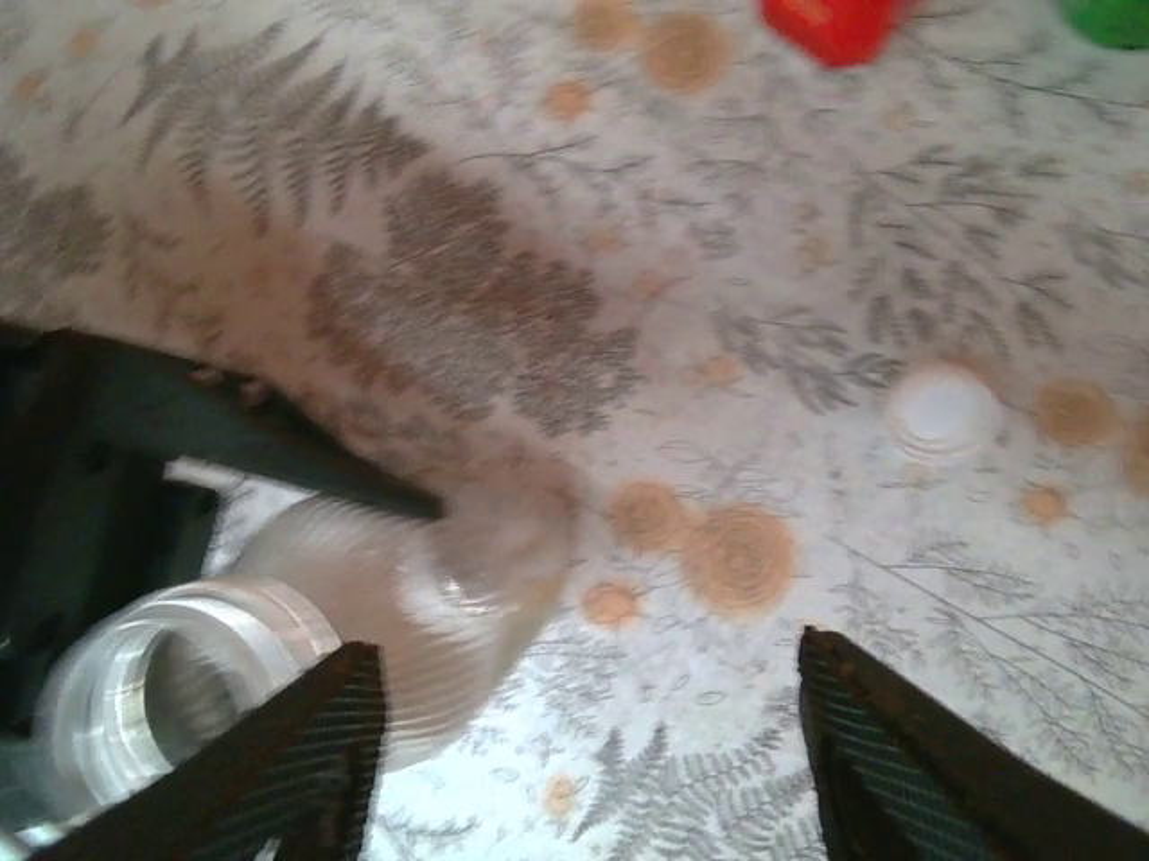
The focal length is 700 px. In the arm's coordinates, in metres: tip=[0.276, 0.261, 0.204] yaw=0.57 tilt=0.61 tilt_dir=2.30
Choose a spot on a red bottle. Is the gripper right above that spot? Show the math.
Red bottle: at (835, 31)
Going straight down, the gripper lands at: (640, 574)
Gap right in the image ≈ 0.084 m
Gap up in the image ≈ 0.209 m
Image right, in the arm's axes = (cos(yaw), sin(yaw)) = (cos(0.57), sin(0.57)) = (0.842, 0.540)
Image up, in the arm's axes = (-sin(yaw), cos(yaw)) = (-0.540, 0.842)
Move = gap right × image right + gap up × image up = 0.084 × (0.842, 0.540) + 0.209 × (-0.540, 0.842) = (-0.042, 0.221) m
Goal = tip + move = (0.276, 0.261) + (-0.042, 0.221) = (0.234, 0.482) m
Length of the move = √((-0.042)² + 0.221²) = 0.225 m
Lined up (within 0.02 m)? 0.225 ≥ 0.02, so no
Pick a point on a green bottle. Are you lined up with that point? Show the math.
Green bottle: at (1103, 27)
Going straight down, the gripper lands at: (640, 574)
Gap right in the image ≈ 0.190 m
Gap up in the image ≈ 0.211 m
Image right, in the arm's axes = (cos(yaw), sin(yaw)) = (cos(0.57), sin(0.57)) = (0.842, 0.540)
Image up, in the arm's axes = (-sin(yaw), cos(yaw)) = (-0.540, 0.842)
Move = gap right × image right + gap up × image up = 0.190 × (0.842, 0.540) + 0.211 × (-0.540, 0.842) = (0.046, 0.280) m
Goal = tip + move = (0.276, 0.261) + (0.046, 0.280) = (0.322, 0.541) m
Length of the move = √(0.046² + 0.280²) = 0.284 m
Lined up (within 0.02 m)? 0.284 ≥ 0.02, so no
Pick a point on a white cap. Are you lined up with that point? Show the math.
White cap: at (943, 413)
Going straight down, the gripper lands at: (640, 574)
Gap right in the image ≈ 0.124 m
Gap up in the image ≈ 0.062 m
Image right, in the arm's axes = (cos(yaw), sin(yaw)) = (cos(0.57), sin(0.57)) = (0.842, 0.540)
Image up, in the arm's axes = (-sin(yaw), cos(yaw)) = (-0.540, 0.842)
Move = gap right × image right + gap up × image up = 0.124 × (0.842, 0.540) + 0.062 × (-0.540, 0.842) = (0.071, 0.119) m
Goal = tip + move = (0.276, 0.261) + (0.071, 0.119) = (0.347, 0.380) m
Length of the move = √(0.071² + 0.119²) = 0.139 m
Lined up (within 0.02 m)? 0.139 ≥ 0.02, so no
